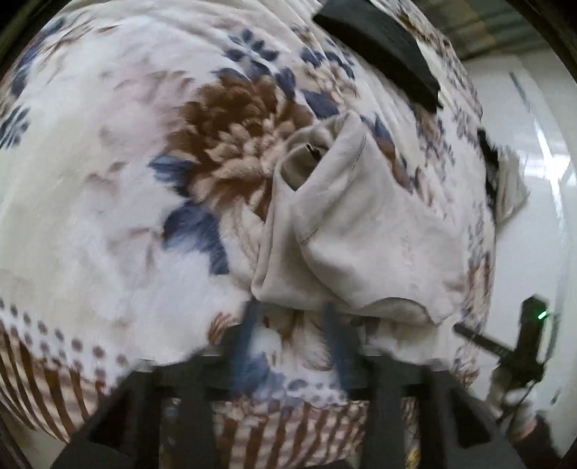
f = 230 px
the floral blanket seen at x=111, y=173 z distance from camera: 13.1 centimeters.
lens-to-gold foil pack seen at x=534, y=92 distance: Not in the image.
